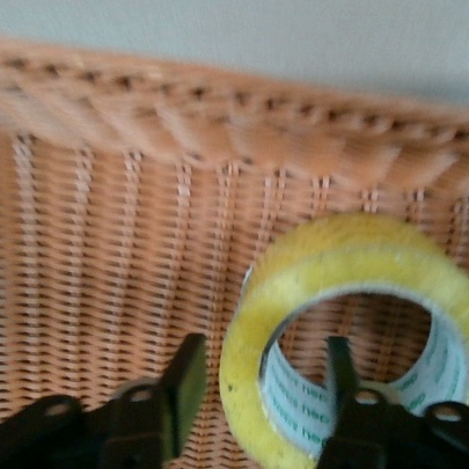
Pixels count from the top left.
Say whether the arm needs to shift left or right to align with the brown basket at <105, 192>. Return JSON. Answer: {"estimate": "left"}
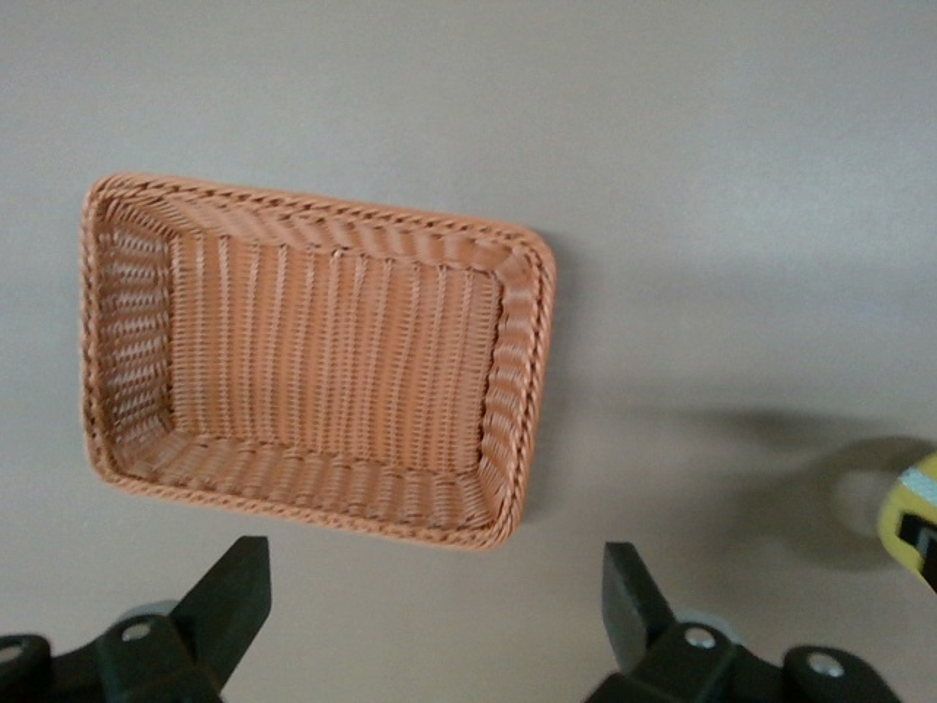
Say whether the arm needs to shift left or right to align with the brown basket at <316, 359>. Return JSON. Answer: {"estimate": "left"}
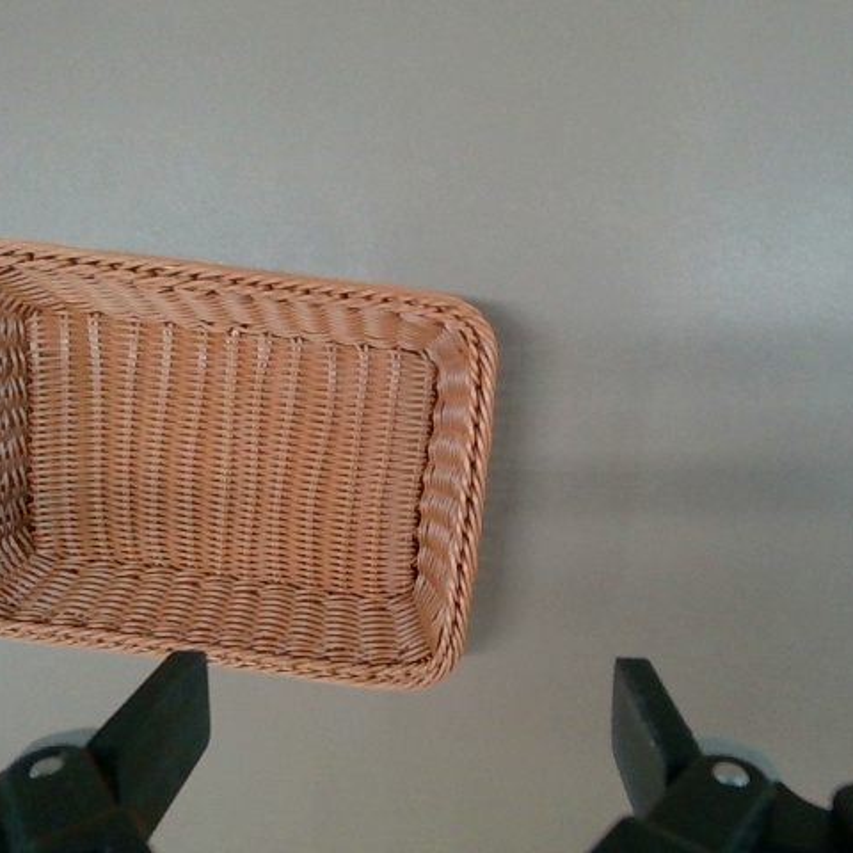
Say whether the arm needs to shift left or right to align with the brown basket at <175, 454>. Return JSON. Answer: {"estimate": "left"}
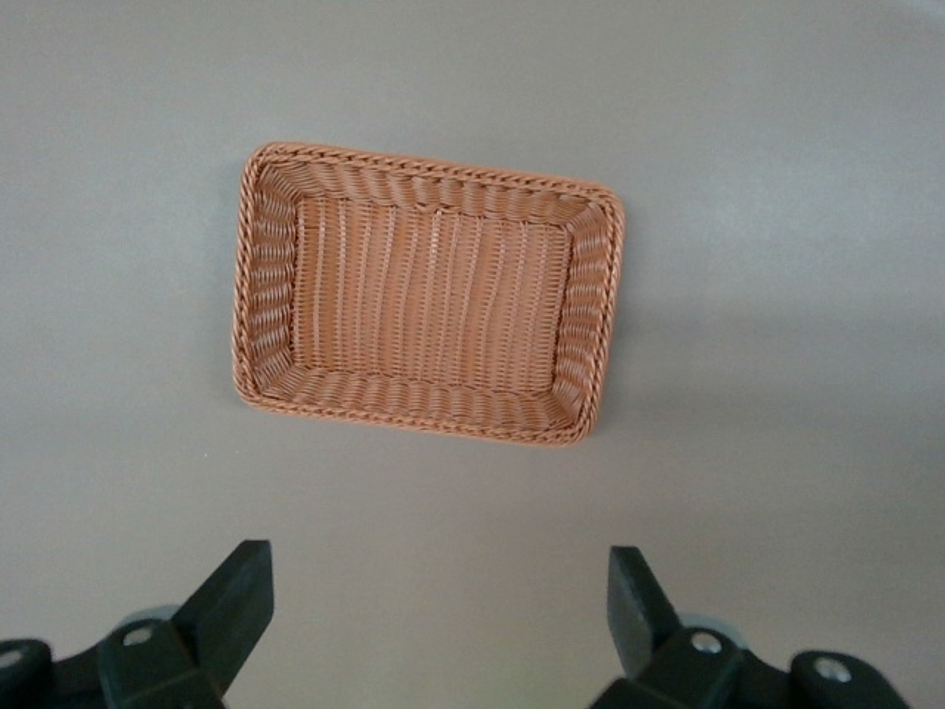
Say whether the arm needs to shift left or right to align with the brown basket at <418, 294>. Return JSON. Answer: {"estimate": "left"}
